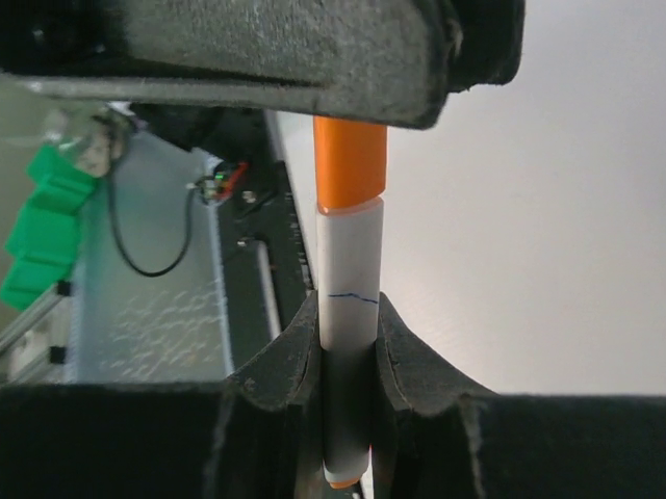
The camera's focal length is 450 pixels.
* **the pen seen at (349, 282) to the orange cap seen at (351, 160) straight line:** 27mm.
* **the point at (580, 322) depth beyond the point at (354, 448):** 170mm.
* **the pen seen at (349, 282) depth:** 100mm.
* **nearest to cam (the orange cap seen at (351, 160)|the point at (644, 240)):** The orange cap seen at (351, 160).
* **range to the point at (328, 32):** 62mm.
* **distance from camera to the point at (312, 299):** 133mm.
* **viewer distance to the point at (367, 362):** 102mm.
